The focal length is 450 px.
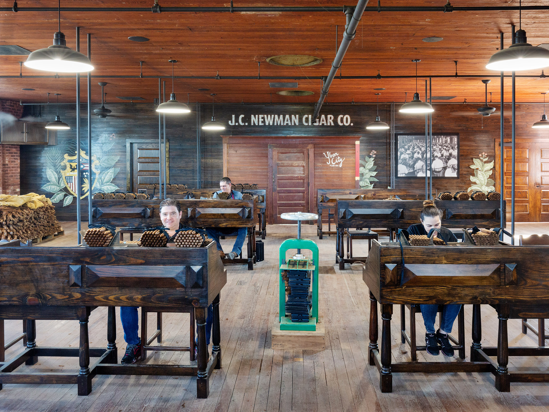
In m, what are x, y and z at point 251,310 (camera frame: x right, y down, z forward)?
(-0.25, 1.11, 4.71)

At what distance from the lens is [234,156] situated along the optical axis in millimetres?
12333

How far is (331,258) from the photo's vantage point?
751cm

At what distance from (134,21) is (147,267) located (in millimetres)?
3856

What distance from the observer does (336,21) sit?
212 inches

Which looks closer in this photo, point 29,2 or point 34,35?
point 29,2

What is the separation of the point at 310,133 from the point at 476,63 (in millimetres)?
5365

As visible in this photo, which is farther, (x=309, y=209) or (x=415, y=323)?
(x=309, y=209)

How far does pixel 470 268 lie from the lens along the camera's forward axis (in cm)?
278

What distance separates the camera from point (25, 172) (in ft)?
41.9

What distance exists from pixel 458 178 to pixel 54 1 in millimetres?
10743

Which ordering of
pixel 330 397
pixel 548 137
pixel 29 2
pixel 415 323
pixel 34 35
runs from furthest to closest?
pixel 548 137 → pixel 34 35 → pixel 29 2 → pixel 415 323 → pixel 330 397

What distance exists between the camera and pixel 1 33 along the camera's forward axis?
5956mm

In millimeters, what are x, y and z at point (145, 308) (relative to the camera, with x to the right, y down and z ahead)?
(-867, 693, 3021)

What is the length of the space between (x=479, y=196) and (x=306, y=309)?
4354 millimetres

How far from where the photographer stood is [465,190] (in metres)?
12.3

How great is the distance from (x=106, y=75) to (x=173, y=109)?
3.26 metres

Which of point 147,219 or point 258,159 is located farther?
point 258,159

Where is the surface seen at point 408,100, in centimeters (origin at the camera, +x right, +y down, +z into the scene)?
(351, -278, 1162)

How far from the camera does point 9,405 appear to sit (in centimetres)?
279

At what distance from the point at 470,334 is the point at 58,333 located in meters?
3.65

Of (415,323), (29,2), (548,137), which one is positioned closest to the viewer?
(415,323)

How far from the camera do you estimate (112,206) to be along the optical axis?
268 inches
